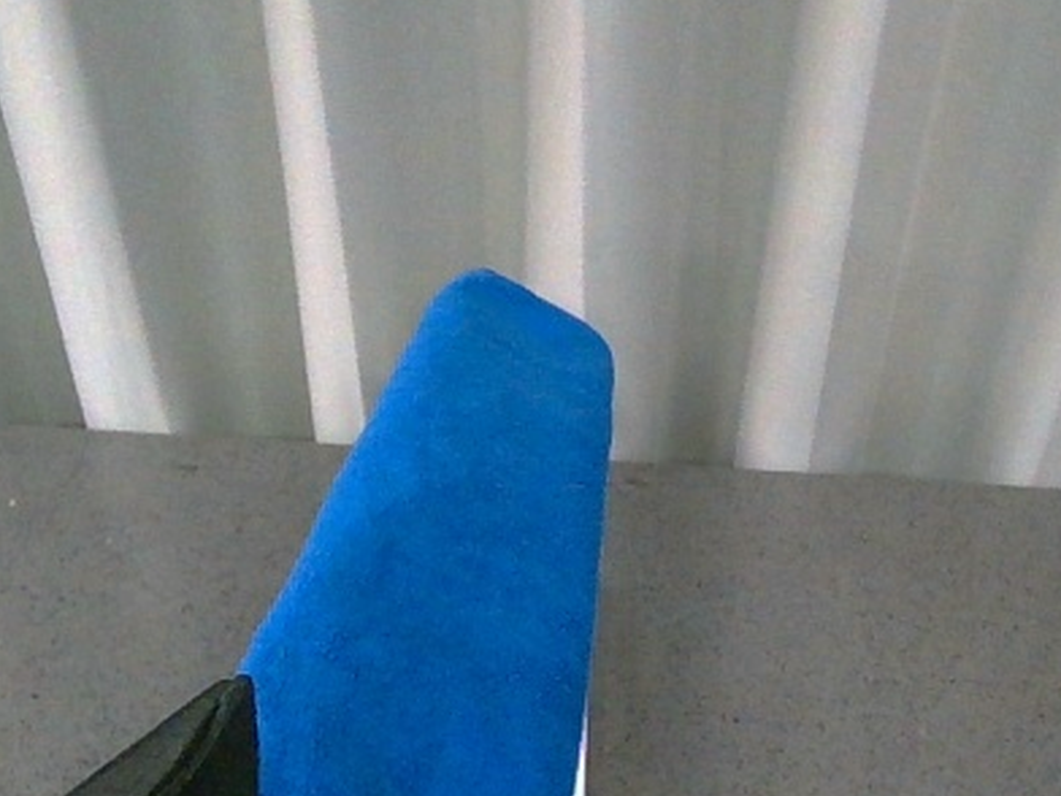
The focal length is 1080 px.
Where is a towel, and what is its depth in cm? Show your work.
Position in the image: (447, 632)
Edge pixels: (257, 630), (590, 649)
Span in the image = √((590 − 257)² + (649 − 630)²) = 334 px
Actual span ≈ 10.1 cm
Depth = focal length × actual span / span in the image = 1080 × 10.1 / 334 = 32.7 cm
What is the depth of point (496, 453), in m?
0.381
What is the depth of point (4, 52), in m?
0.564
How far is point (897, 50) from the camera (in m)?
0.558
